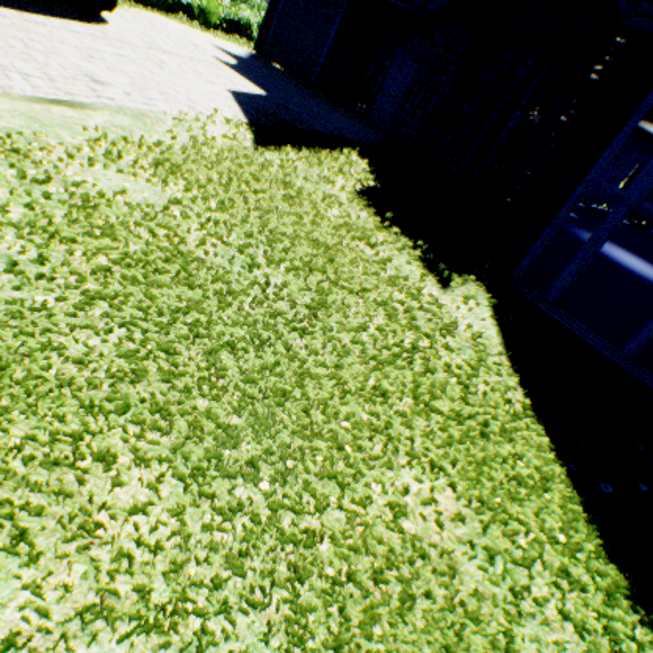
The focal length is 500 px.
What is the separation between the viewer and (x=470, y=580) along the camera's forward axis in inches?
156

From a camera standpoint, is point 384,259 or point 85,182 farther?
point 384,259

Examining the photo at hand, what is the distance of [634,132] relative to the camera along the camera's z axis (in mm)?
19504

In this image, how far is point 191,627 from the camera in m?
2.83

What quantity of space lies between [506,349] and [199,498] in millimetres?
4761

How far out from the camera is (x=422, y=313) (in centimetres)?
697

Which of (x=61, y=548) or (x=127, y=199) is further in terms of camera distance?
(x=127, y=199)

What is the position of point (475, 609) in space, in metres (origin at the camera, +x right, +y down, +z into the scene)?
(1.03, 2.02, 3.74)

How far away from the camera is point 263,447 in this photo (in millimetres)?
4088

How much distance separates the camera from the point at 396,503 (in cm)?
419

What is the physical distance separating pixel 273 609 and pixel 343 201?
7.68 meters

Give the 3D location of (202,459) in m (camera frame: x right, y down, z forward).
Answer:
(-0.97, 1.03, 3.79)

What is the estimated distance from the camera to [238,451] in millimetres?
4011

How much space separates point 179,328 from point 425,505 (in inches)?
106

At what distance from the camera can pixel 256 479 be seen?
386cm

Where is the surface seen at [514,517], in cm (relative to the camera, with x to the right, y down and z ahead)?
(154, 160, 444)

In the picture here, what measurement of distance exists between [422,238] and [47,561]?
7264mm

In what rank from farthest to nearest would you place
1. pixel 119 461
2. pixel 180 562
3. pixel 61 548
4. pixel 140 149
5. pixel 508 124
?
pixel 508 124 > pixel 140 149 > pixel 119 461 > pixel 180 562 > pixel 61 548

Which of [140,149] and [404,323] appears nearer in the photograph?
[404,323]

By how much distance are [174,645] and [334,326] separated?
365 centimetres

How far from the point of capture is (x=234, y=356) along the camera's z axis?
4748 millimetres

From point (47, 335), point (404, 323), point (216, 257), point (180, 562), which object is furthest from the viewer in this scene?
point (404, 323)

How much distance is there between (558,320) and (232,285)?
4928 mm
